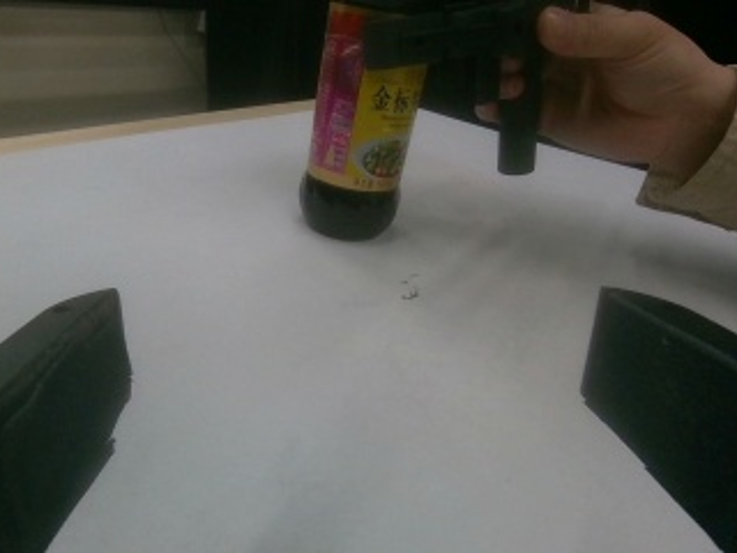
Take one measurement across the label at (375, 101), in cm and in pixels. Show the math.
Actual size ≈ 5.6 cm
Edges: (319, 92), (417, 108)
Size in pixels = √((417 - 319)² + (108 - 92)²) = 99 px
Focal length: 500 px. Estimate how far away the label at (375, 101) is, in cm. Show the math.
Depth = focal length · actual size / size in pixels = 500 · 5.6 / 99 = 28.3 cm
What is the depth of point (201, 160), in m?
0.41
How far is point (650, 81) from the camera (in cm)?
26.3
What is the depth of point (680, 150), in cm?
28.4
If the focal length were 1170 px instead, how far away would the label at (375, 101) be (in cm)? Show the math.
Depth = focal length · actual size / size in pixels = 1170 · 5.6 / 99 = 66.2 cm
